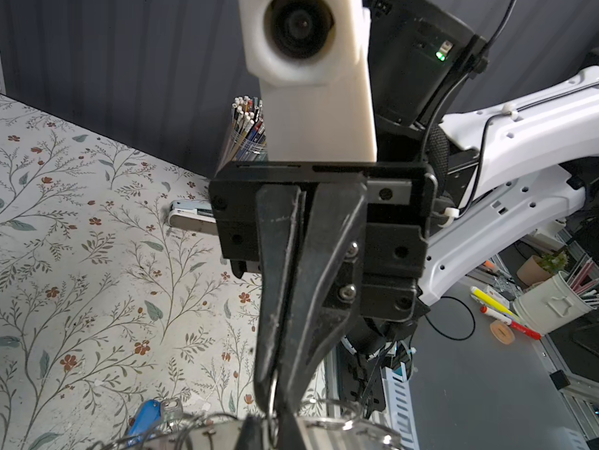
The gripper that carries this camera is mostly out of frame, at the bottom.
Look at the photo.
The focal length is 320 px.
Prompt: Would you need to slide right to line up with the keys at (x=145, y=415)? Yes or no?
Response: No

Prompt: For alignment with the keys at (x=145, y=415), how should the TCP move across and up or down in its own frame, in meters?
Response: 0.127m left; 0.215m down.

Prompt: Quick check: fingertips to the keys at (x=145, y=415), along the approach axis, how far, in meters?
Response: 0.173m forward.

